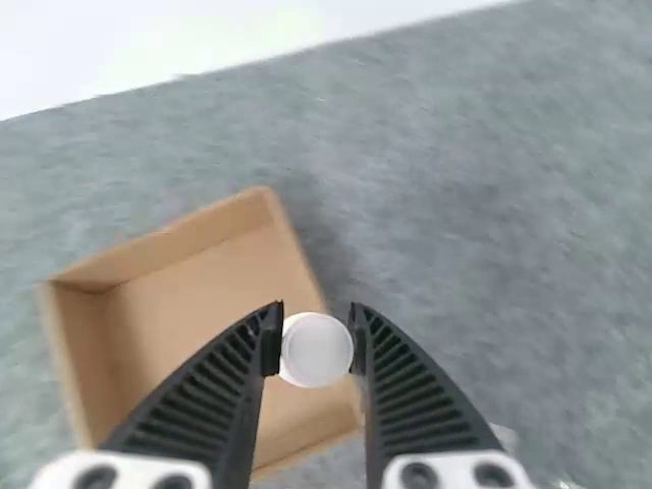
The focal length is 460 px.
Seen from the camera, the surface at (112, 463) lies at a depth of 74 millimeters.
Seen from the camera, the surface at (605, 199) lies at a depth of 318 millimeters.
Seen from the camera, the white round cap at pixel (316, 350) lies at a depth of 128 millimeters.
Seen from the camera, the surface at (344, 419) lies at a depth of 305 millimeters.
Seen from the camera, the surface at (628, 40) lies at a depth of 363 millimeters.
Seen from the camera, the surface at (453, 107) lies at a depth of 356 millimeters.
